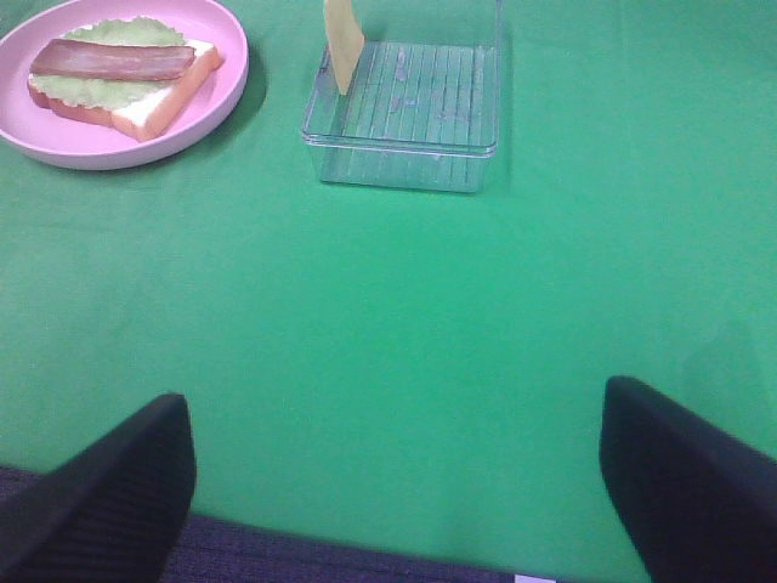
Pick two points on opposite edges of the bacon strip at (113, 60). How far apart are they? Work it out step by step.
Real size ≈ 12.4 cm
Edges: (37, 56), (189, 65)
Size in pixels = √((189 - 37)² + (65 - 56)²) = 152 px
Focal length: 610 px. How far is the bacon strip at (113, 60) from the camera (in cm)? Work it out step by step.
Distance = focal length × real size / size in pixels = 610 × 12.4 / 152 = 49.8 cm
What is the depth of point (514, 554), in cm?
30.4
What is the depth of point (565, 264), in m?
0.402
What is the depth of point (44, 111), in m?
0.485
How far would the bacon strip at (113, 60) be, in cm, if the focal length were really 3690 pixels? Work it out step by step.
Distance = focal length × real size / size in pixels = 3690 × 12.4 / 152 = 301.0 cm
